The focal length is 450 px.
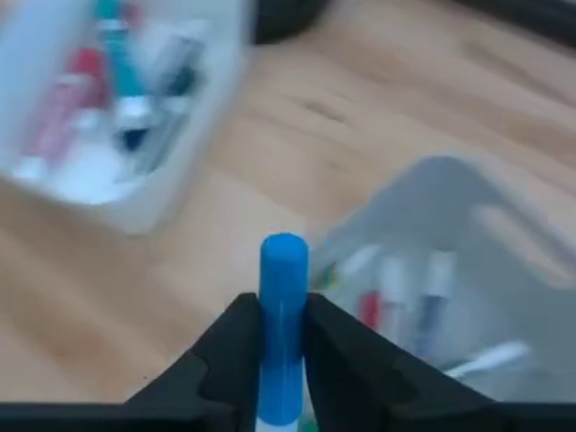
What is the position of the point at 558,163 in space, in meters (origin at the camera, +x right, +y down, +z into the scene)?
(0.189, -0.036, 0.340)

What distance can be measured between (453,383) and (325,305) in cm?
3.7

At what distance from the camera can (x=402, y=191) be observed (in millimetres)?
292

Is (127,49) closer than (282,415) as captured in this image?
No

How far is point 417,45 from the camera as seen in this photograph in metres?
0.38

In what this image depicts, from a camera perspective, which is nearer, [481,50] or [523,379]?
[523,379]

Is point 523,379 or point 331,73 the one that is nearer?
point 523,379

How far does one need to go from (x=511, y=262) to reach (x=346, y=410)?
0.26 meters

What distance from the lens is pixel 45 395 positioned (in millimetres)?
270

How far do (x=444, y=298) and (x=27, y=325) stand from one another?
275 millimetres

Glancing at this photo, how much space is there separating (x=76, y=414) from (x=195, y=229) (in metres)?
0.28

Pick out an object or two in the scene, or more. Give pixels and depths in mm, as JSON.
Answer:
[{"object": "blue marker", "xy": [281, 291], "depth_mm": 95}, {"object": "grey bin", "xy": [487, 305], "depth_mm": 297}]

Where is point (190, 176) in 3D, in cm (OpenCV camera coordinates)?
(-7.2, -2.9, 32.8)

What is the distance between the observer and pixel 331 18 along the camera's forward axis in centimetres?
38.3

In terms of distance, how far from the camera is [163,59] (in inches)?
14.09

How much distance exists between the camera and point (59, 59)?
1.035ft

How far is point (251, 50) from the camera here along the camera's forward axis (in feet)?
1.21

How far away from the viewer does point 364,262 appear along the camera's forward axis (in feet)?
1.00
